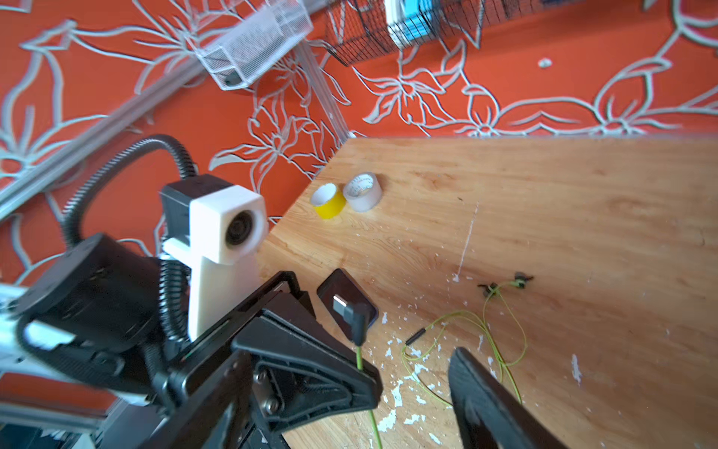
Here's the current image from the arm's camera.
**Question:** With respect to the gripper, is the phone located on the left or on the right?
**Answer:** Left

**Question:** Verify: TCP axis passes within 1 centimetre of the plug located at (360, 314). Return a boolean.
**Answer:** False

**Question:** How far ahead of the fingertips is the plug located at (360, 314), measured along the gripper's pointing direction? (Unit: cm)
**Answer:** Around 4.6 centimetres

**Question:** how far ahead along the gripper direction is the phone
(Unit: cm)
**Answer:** Around 36.0 centimetres

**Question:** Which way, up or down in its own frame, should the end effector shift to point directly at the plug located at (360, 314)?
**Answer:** Down

